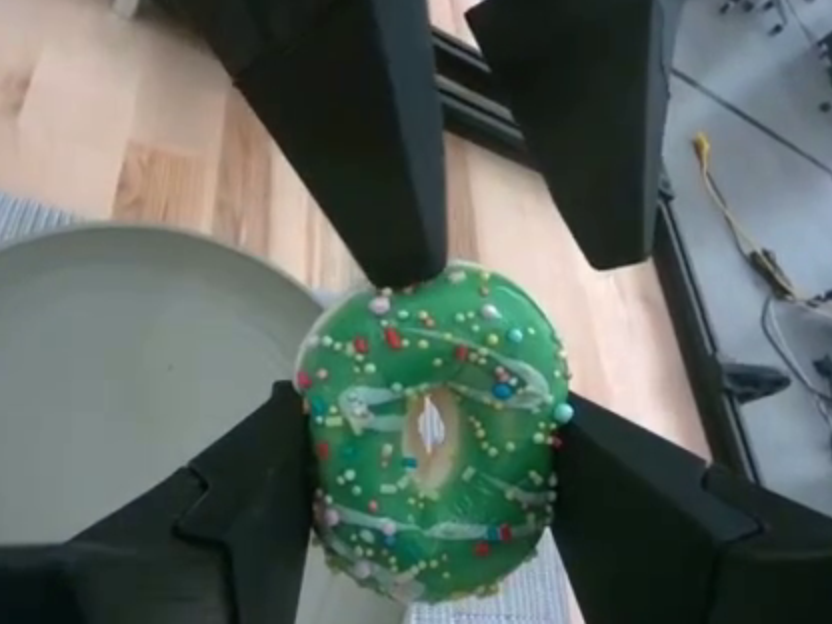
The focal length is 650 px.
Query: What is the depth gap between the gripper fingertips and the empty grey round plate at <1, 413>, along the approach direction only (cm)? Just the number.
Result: 8.8
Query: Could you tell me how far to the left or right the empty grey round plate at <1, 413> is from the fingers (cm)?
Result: 12.9 left
